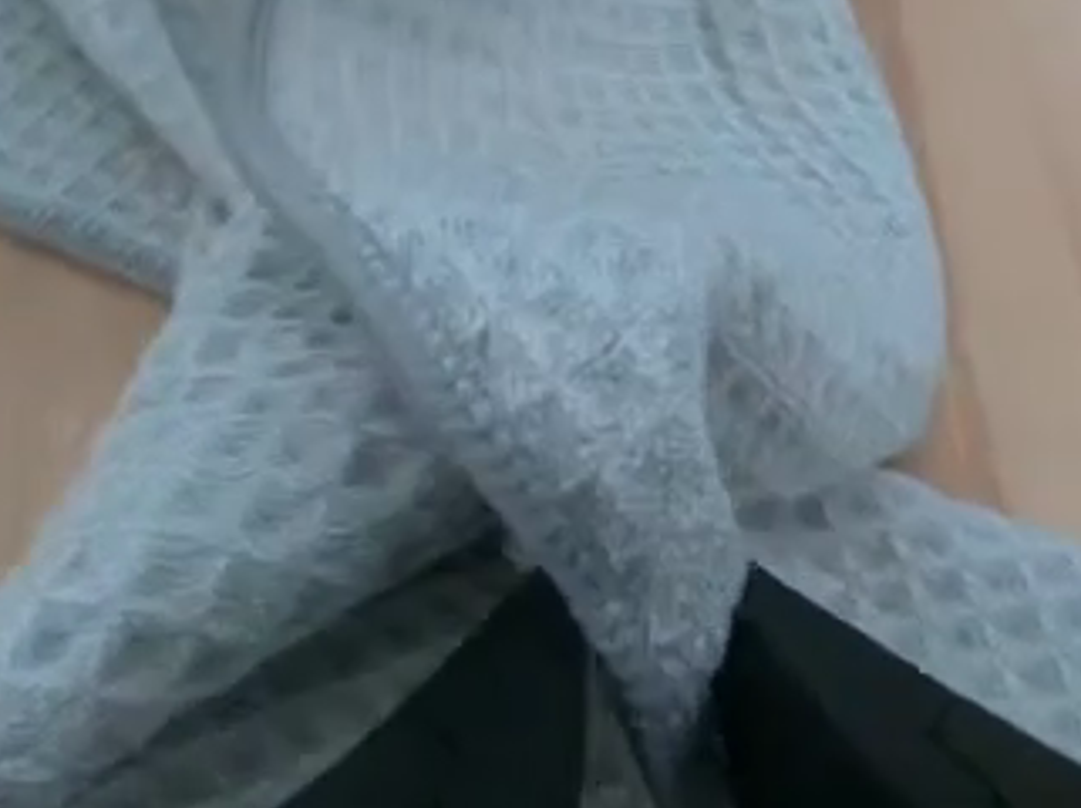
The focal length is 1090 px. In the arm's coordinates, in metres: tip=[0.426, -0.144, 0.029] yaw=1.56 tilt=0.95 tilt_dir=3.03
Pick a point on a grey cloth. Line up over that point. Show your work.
Grey cloth: at (479, 136)
Where the gripper would land: (651, 617)
Offset right in the image ≈ -0.021 m
Offset up in the image ≈ 0.060 m
Image right, in the arm's axes = (cos(yaw), sin(yaw)) = (cos(1.56), sin(1.56)) = (0.011, 1.000)
Image up, in the arm's axes = (-sin(yaw), cos(yaw)) = (-1.000, 0.011)
Move = offset right * image right + offset up * image up = -0.021 * (0.011, 1.000) + 0.060 * (-1.000, 0.011) = (-0.060, -0.020) m
Target = tip + move = (0.426, -0.144) + (-0.060, -0.020) = (0.366, -0.164) m
Length of the move = sqrt((-0.060)^2 + (-0.020)^2) = 0.063 m
Lined up before the move (within 0.02 m)? 0.063 >= 0.02, so no
